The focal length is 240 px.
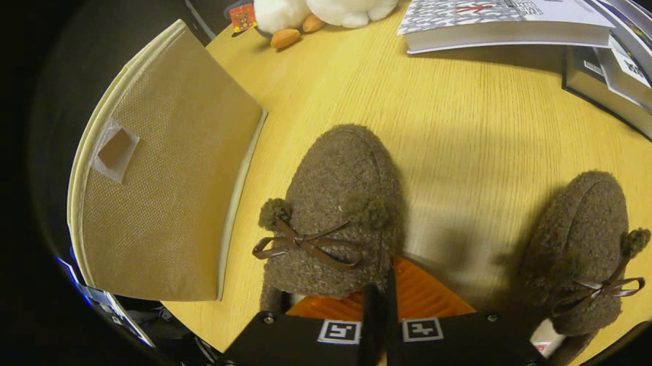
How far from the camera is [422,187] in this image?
18.3 centimetres

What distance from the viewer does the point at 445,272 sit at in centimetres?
15.3

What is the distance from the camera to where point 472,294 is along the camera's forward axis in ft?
0.455

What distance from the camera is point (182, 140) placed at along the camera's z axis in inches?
7.03

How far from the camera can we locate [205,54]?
17.4cm

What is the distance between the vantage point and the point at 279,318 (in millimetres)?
78

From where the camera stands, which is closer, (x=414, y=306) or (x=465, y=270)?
(x=414, y=306)

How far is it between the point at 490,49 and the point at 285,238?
0.314 meters

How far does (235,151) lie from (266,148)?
3.5 centimetres

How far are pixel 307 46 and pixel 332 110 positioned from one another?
17.4 centimetres

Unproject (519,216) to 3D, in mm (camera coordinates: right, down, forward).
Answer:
(148, 36, 142)

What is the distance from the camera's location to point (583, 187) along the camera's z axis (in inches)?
2.79

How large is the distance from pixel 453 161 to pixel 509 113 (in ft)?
0.278

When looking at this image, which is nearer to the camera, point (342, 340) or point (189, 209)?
point (342, 340)

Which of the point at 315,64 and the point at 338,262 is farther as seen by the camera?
the point at 315,64

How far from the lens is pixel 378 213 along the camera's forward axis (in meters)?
0.125

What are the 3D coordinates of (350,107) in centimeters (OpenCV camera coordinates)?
(2.4, -9.0, 23.8)
